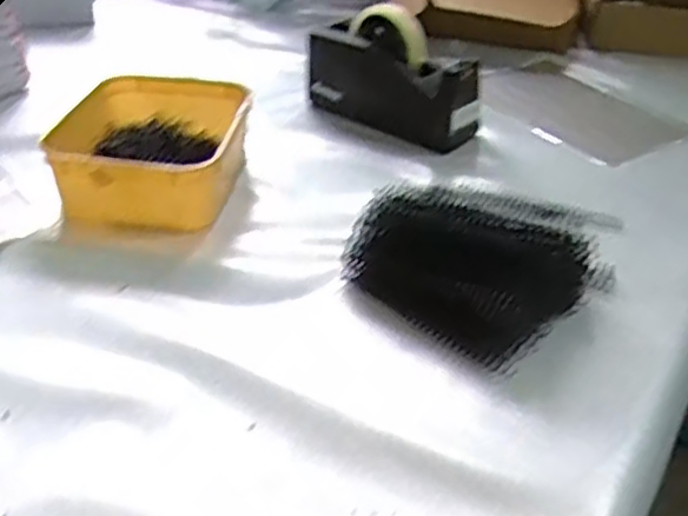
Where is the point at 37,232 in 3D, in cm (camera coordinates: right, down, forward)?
(-26.9, -2.2, 69.3)

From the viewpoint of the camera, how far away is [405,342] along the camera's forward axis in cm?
58.1

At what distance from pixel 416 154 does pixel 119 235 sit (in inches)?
12.90

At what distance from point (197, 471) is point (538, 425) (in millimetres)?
223

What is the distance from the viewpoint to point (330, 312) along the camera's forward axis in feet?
2.00

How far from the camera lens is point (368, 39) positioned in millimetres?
867

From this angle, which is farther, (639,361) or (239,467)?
(639,361)

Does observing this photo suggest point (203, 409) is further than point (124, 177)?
No

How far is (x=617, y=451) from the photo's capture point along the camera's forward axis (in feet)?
1.63

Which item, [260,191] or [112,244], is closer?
[112,244]

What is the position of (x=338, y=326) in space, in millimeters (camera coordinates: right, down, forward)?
(-4, 53, 600)

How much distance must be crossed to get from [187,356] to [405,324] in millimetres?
164

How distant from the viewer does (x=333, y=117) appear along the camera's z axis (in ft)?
3.00

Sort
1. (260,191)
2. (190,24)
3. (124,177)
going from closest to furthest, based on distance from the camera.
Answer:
(124,177)
(260,191)
(190,24)

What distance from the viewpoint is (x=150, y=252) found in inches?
26.62

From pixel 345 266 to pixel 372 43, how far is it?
1.087 feet

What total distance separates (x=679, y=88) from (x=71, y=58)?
818mm

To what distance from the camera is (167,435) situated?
493 millimetres

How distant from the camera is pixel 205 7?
128.2 centimetres

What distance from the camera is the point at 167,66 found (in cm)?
106.1

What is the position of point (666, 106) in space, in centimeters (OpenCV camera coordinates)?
(41.5, -19.5, 98.1)

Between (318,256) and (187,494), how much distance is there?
0.841ft

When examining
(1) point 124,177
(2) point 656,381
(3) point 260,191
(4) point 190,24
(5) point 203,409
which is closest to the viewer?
(5) point 203,409
